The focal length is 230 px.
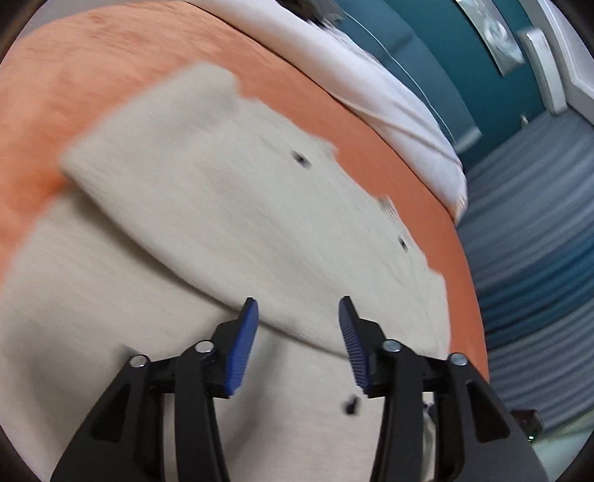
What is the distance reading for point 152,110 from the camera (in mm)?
142

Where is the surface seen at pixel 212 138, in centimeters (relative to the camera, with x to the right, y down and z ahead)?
(-7.3, -8.8, 17.7)

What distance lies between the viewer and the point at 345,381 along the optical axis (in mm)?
161

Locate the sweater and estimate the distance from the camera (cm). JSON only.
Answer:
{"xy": [222, 222], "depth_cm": 15.2}

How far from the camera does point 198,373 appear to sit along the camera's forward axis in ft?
0.20

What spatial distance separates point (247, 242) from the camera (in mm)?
160

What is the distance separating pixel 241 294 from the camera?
0.14m

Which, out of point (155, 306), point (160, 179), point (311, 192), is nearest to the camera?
point (155, 306)

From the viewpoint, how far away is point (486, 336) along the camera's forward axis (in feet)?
3.53

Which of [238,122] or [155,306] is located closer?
[155,306]

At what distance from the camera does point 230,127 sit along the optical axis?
19.9 cm

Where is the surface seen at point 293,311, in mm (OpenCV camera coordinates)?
(-3, 51, 161)

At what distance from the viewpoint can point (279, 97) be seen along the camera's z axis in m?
0.34

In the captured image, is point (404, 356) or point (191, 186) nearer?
point (404, 356)

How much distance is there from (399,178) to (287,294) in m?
0.61

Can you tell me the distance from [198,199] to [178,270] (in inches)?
2.06

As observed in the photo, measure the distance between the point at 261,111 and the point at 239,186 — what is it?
0.13m
